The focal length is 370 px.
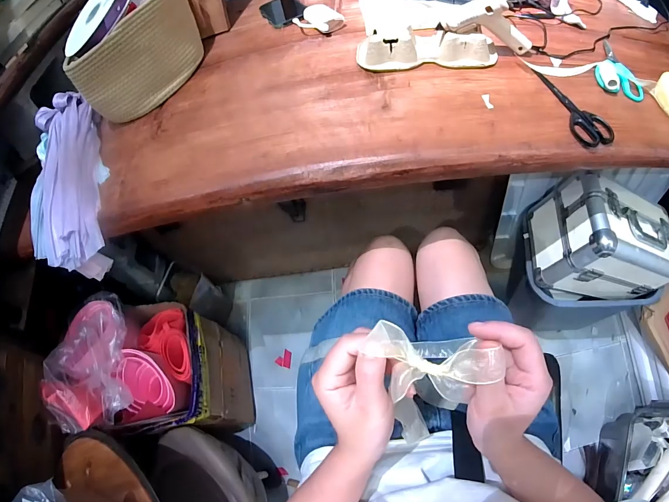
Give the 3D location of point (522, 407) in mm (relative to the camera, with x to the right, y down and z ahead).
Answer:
(134, 118, 226)

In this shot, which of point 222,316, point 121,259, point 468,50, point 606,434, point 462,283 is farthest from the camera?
point 222,316

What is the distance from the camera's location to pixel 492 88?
0.438m

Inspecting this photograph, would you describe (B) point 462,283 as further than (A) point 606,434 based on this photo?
No

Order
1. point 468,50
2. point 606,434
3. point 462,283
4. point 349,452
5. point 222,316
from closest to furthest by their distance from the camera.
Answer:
point 349,452
point 468,50
point 462,283
point 606,434
point 222,316

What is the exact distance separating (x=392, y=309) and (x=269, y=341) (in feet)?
2.327

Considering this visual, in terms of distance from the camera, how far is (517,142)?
394mm

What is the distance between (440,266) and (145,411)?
742 mm

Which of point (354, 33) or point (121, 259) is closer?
point (354, 33)

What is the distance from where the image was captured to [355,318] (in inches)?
21.33

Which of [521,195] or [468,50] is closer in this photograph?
[468,50]

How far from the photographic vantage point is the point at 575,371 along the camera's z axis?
0.893m

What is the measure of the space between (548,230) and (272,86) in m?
0.587

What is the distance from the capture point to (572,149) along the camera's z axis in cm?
37.8

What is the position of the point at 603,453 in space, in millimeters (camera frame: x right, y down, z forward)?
(722, 594, 703)

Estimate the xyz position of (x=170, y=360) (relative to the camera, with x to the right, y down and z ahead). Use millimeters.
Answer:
(-445, 277, 861)

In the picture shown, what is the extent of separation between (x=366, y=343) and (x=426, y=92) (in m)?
0.364

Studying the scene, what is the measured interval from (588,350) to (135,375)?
137.1 centimetres

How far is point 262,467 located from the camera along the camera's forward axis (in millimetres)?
937

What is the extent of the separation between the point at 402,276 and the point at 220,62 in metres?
0.545

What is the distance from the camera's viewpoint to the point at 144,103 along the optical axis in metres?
0.601

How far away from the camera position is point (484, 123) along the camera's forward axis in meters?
0.415

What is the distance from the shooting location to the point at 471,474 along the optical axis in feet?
1.045
